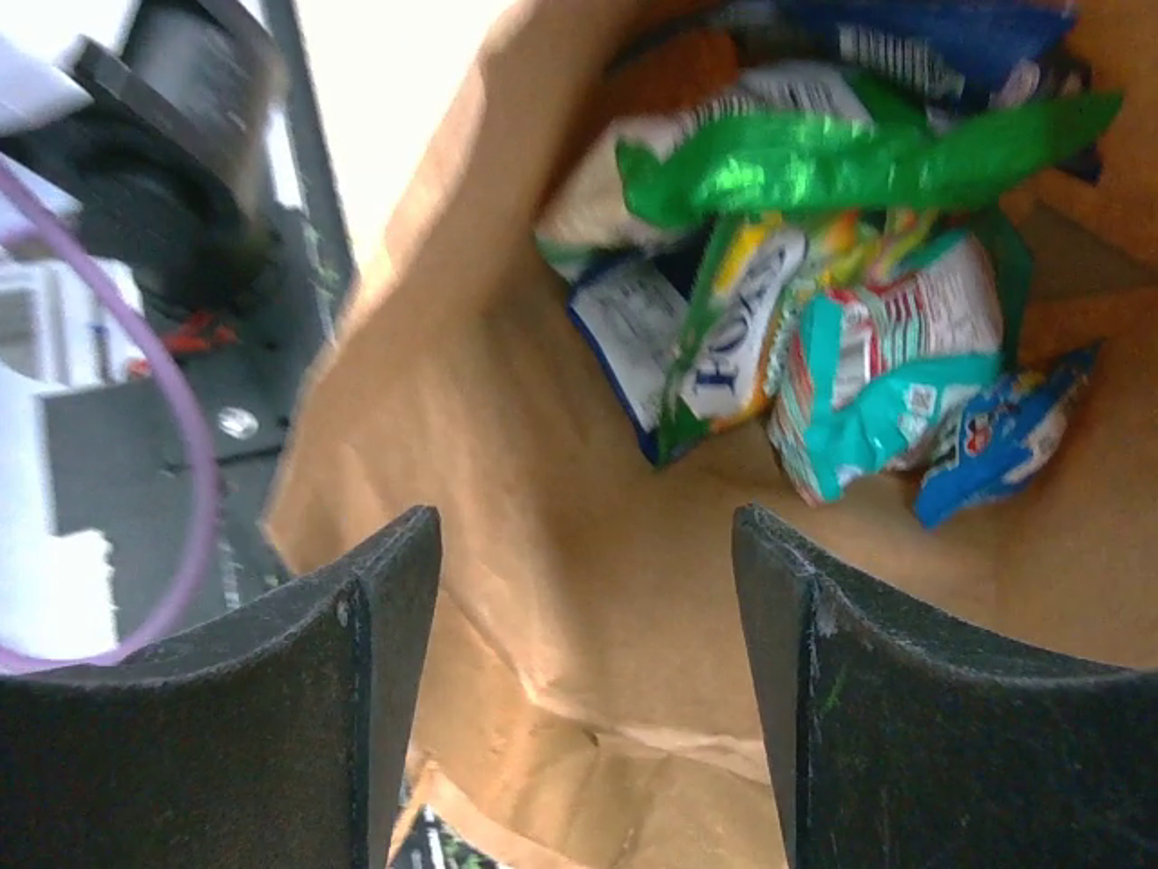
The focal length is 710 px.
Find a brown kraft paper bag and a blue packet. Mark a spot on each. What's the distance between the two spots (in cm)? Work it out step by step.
Brown kraft paper bag: pixel (588, 725), depth: about 24.0 cm
Blue packet: pixel (1003, 435), depth: about 28.7 cm
Gap in the image plane: about 19.5 cm
Depth gap = 28.7 - 24.0 = 4.7 cm
Straight-line distance = sqrt(gap in the image plane^2 + depth gap^2) = sqrt(19.5^2 + 4.7^2) = 20.1 cm
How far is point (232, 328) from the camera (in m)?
0.34
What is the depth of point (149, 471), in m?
0.32
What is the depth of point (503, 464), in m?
0.27
